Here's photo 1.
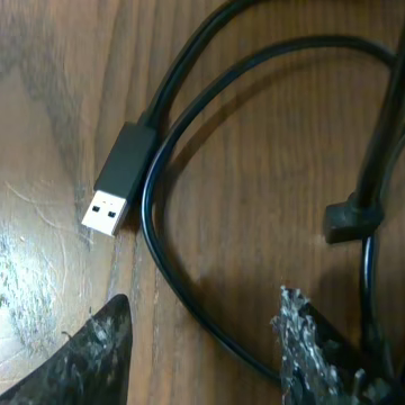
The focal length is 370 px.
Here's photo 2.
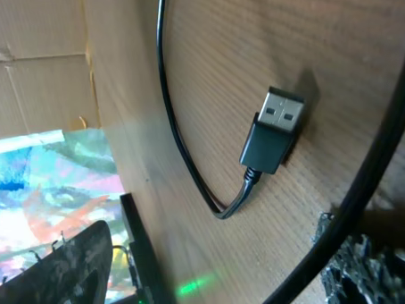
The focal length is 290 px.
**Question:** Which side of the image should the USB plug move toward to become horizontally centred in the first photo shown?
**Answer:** right

